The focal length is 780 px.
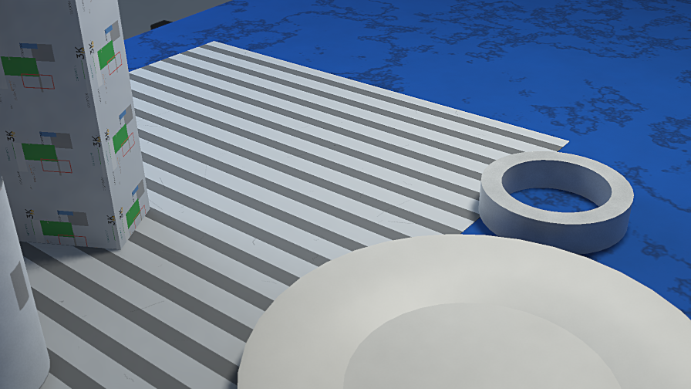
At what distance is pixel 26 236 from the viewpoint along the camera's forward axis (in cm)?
53.3

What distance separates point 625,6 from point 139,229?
2.399ft

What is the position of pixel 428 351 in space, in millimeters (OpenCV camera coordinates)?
(46, 87, 431)

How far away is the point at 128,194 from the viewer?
0.532 m

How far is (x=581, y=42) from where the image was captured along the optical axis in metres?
0.886

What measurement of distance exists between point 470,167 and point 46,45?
1.081 ft

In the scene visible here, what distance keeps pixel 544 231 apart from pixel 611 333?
0.314 ft

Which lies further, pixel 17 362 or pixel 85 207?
pixel 85 207

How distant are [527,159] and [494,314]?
167mm

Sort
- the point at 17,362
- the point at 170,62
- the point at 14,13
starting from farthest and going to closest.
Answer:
the point at 170,62 → the point at 14,13 → the point at 17,362

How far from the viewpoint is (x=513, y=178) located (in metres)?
0.582

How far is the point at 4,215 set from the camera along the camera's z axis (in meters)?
0.365

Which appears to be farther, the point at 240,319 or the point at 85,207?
the point at 85,207

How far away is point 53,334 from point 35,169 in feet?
0.377

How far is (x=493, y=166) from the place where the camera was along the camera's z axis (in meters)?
0.576

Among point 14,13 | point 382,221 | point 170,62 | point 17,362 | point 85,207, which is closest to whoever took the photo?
point 17,362

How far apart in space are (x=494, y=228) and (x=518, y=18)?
50.2 cm

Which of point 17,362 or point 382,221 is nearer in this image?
point 17,362

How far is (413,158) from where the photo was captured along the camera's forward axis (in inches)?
25.17

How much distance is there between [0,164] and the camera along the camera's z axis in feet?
1.658

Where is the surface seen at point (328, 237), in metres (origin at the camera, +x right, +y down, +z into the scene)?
(-0.011, 0.030, 0.538)

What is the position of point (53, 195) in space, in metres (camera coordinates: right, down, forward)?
(-0.192, 0.001, 0.512)

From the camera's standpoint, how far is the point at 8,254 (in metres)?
0.369
